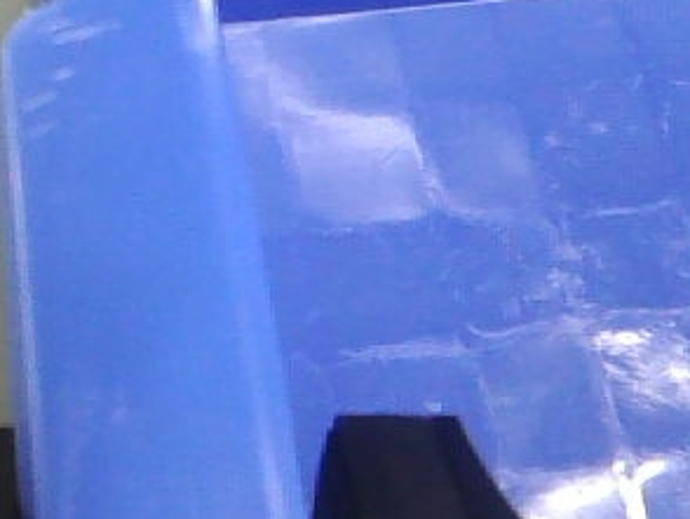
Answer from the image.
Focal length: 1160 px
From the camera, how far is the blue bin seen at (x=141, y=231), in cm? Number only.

11.2

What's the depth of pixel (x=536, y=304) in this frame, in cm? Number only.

29.5

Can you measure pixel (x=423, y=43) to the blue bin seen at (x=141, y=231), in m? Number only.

0.214

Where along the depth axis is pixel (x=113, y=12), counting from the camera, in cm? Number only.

12.4

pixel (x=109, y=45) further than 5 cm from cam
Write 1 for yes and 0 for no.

1

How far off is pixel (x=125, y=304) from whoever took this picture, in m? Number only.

0.115

